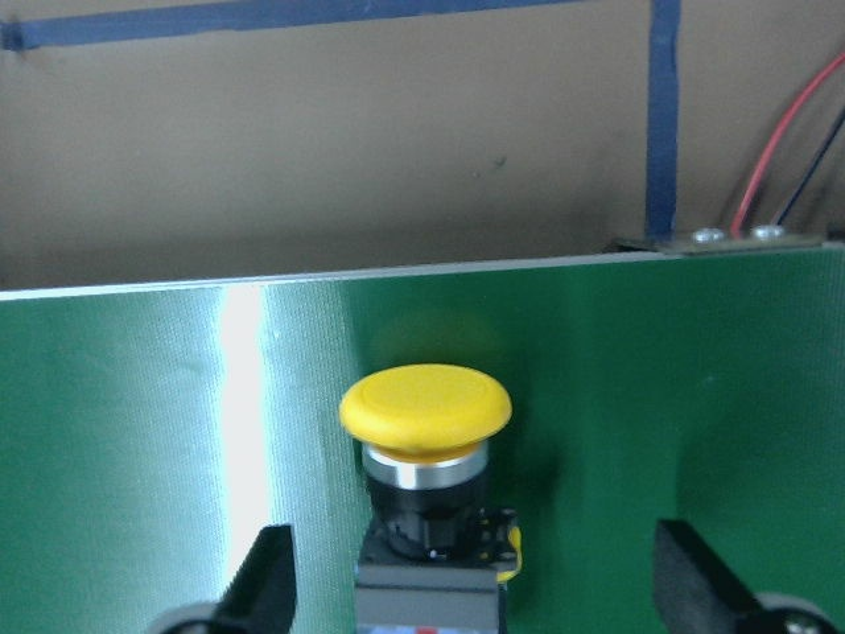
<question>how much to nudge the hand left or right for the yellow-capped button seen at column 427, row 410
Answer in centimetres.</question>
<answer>left 1</answer>
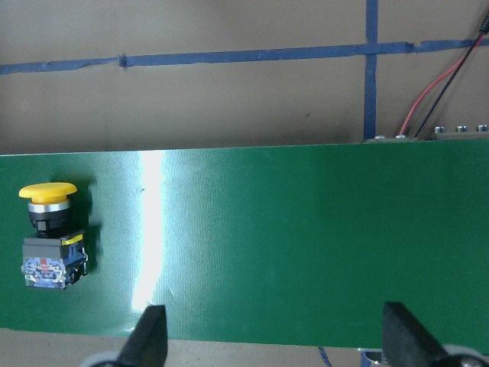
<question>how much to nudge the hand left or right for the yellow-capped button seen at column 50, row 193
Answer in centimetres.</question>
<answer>left 16</answer>
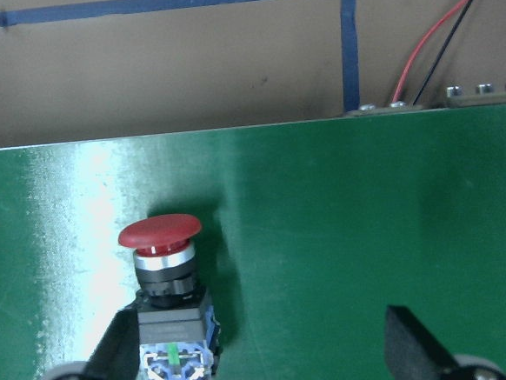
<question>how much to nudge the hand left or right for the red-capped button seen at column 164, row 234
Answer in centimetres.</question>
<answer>left 4</answer>
